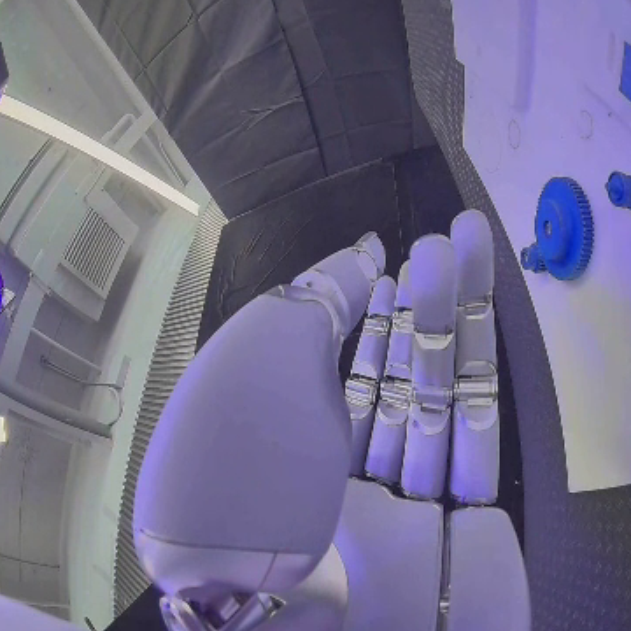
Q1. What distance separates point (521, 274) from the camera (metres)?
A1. 0.182 m.

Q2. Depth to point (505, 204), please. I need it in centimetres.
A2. 19.5 cm.

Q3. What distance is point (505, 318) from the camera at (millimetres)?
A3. 227 mm.

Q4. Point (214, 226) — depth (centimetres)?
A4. 144.9 cm.

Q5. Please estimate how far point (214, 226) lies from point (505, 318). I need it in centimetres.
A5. 158.2 cm.

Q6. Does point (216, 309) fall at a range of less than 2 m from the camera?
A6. Yes.

